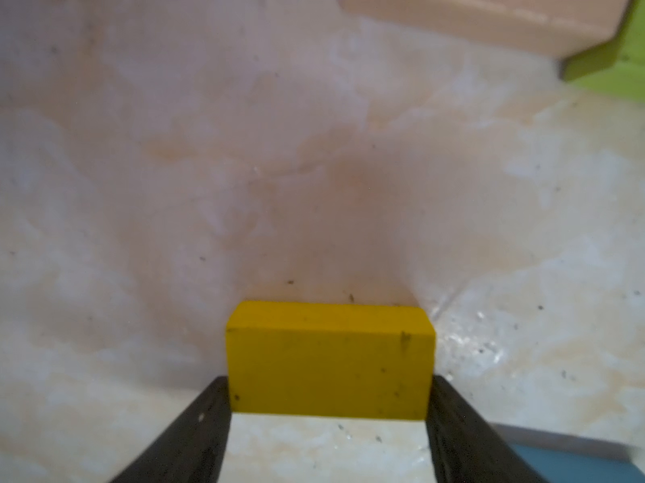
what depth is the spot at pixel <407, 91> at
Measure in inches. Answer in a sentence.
The camera is 2.9 inches from the spot at pixel <407, 91>.

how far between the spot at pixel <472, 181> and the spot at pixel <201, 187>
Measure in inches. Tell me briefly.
Estimated: 3.2 inches.

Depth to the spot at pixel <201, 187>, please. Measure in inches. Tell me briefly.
Depth: 3.2 inches.

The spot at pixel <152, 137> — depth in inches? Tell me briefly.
Close to 3.1 inches.

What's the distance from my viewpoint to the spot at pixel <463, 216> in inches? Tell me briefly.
Estimated at 3.2 inches.

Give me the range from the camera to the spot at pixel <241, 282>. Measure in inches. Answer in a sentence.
Its depth is about 3.5 inches.

